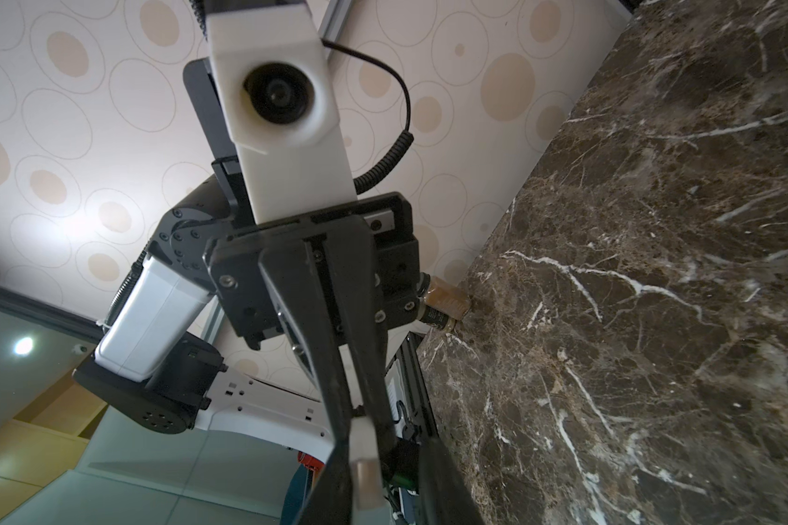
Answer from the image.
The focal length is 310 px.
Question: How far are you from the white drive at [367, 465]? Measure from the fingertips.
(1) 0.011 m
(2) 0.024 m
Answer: 1

